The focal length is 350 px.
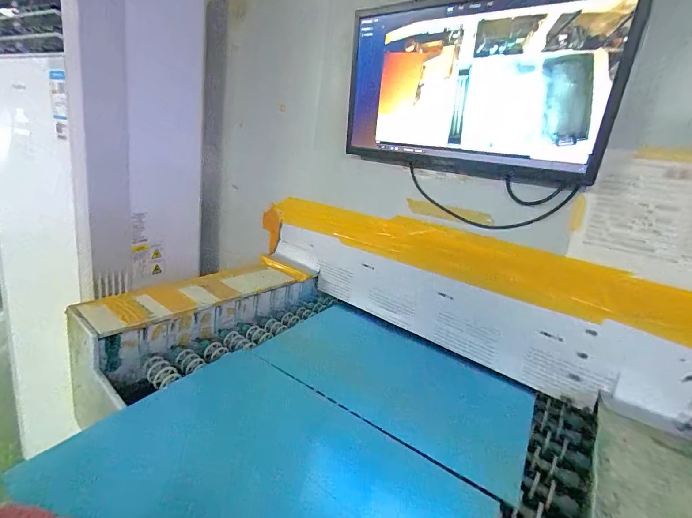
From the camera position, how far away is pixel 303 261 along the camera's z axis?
1047mm

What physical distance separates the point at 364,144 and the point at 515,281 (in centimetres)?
45.2

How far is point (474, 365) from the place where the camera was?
2.574 feet

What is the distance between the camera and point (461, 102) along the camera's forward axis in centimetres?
68.3

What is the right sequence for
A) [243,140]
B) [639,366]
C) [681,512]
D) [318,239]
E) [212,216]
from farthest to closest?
1. [212,216]
2. [243,140]
3. [318,239]
4. [639,366]
5. [681,512]

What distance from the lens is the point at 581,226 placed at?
64.8cm

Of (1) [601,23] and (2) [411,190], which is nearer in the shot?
(1) [601,23]

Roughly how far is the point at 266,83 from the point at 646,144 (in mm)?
1085

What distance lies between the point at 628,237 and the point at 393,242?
1.437 ft

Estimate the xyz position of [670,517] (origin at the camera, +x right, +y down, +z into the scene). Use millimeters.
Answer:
(376, 301, 445)

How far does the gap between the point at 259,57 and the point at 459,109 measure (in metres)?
0.837

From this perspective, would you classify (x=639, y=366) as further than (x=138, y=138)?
No

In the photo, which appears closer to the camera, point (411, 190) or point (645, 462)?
point (645, 462)

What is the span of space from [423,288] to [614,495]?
18.30 inches

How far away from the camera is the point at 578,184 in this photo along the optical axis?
613 millimetres

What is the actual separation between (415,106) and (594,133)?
326mm

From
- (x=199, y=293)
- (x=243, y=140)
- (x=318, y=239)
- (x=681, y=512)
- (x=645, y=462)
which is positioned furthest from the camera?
(x=243, y=140)

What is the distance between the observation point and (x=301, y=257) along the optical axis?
41.36 inches

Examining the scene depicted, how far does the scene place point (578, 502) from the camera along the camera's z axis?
529mm

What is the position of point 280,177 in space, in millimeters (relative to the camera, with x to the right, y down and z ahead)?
(-250, -303, 1256)

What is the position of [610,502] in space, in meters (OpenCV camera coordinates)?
(0.313, 0.290, 0.449)

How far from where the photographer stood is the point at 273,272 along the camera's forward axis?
3.211 feet

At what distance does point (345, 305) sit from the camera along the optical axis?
0.970 metres
